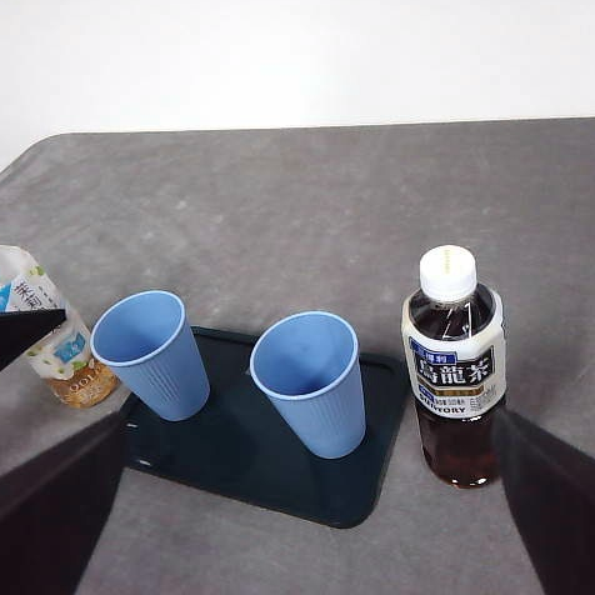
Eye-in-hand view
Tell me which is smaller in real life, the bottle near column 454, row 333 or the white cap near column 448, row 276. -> the white cap
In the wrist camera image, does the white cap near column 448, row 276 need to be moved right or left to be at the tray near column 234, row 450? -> left
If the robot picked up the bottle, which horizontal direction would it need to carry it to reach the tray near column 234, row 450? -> left
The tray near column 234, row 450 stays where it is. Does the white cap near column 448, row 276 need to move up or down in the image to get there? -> down
